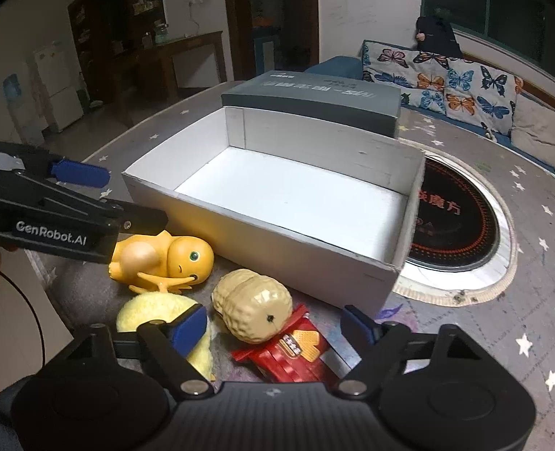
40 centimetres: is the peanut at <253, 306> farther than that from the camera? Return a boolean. False
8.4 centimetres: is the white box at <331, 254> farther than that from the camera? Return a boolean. True
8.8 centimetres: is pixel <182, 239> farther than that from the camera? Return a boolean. True
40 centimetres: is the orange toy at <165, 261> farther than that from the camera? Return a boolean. False
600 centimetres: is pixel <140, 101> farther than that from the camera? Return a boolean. False
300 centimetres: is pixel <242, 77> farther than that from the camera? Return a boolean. False
